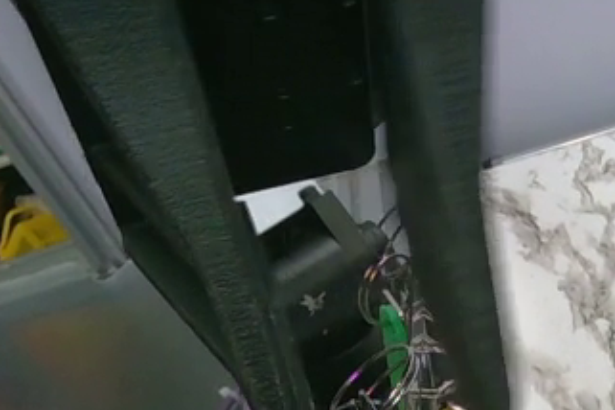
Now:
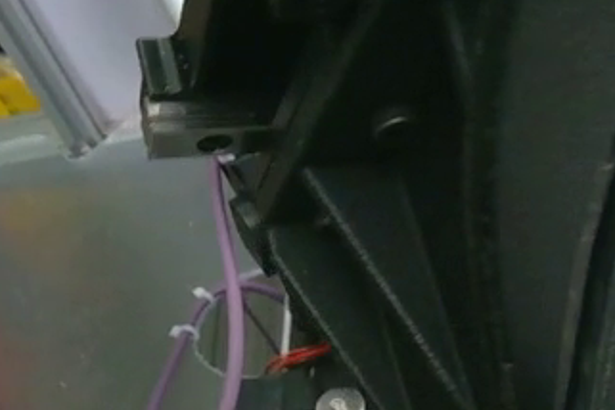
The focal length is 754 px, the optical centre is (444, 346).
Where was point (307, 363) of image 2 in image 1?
out of view
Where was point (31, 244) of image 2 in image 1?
[65, 364]
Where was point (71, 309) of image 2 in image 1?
out of view
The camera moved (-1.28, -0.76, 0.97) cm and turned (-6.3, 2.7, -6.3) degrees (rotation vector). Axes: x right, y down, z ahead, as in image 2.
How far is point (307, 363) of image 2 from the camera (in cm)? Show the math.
In image 1: out of view, so can't triangulate
Estimated depth ≈ 48.1 cm
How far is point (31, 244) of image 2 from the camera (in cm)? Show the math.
In image 1: (65, 364)
Lens distortion: small
Without the rotation = (65, 364) rotated by (6.3, -2.7, 6.3) degrees = (22, 235)
Parallax in x = 22 - 31 = -9 px, too small to triangulate
Estimated depth ≈ 61.4 cm
